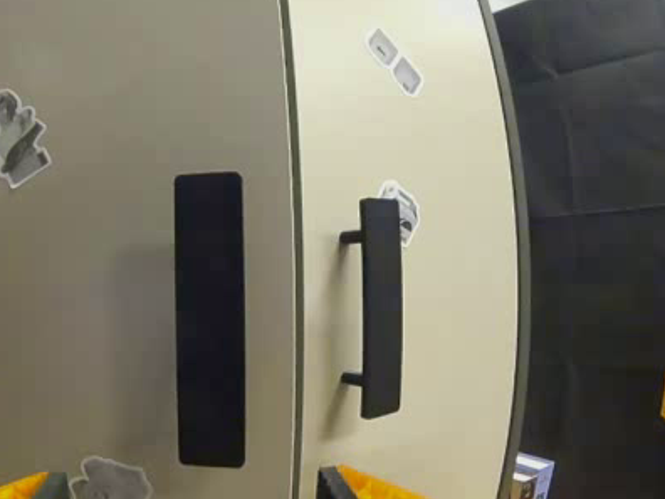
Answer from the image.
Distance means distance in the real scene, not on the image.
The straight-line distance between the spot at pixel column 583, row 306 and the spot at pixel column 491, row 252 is 0.99 meters.
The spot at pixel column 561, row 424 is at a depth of 1.27 meters.
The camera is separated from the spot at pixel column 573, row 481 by 1.21 meters.
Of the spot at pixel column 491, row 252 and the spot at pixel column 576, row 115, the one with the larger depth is the spot at pixel column 576, row 115.
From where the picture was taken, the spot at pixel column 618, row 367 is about 1.17 meters away.
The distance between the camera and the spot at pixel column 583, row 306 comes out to 1.27 meters.
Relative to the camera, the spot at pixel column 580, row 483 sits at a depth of 1.19 meters.
